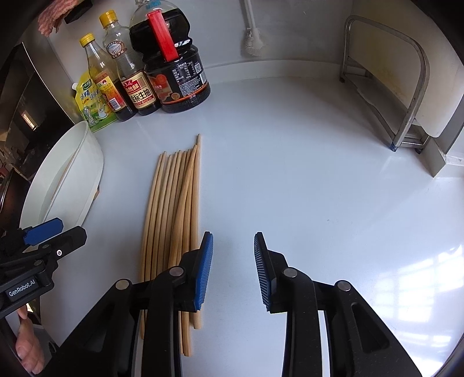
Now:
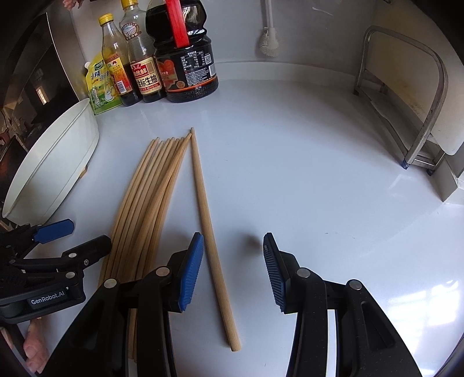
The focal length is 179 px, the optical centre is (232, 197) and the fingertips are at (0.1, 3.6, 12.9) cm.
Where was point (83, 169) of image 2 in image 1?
[96, 191]
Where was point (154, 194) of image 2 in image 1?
[177, 205]
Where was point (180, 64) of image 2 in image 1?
[172, 77]
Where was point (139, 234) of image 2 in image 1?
[171, 242]
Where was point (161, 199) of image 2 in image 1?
[184, 209]
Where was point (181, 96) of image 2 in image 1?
[178, 106]
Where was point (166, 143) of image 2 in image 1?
[175, 156]
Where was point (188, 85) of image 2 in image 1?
[182, 96]
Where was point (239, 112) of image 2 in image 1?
[237, 116]
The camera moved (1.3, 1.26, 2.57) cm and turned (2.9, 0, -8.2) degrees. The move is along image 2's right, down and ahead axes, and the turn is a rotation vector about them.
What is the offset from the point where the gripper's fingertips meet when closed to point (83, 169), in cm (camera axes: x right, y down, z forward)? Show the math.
Match in image 1: (96, 191)
Lens distortion: too large to triangulate
Depth by eye ~ 20.3 cm
Right of the camera ~ -23.3 cm
Down from the camera ~ -4.3 cm
Offset = (right, down, depth) - fingertips = (-23.3, -4.3, 20.3) - (0.1, 3.6, 12.9) = (-23.4, -7.9, 7.4) cm
Between the fingers? no
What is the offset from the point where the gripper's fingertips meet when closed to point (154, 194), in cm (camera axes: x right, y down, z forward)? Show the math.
Match in image 1: (177, 205)
Lens distortion: too large to triangulate
Depth by eye ~ 16.2 cm
Right of the camera ~ -7.6 cm
Down from the camera ~ -0.3 cm
Offset = (right, down, depth) - fingertips = (-7.6, -0.3, 16.2) - (0.1, 3.6, 12.9) = (-7.7, -3.9, 3.3) cm
Between the fingers? no
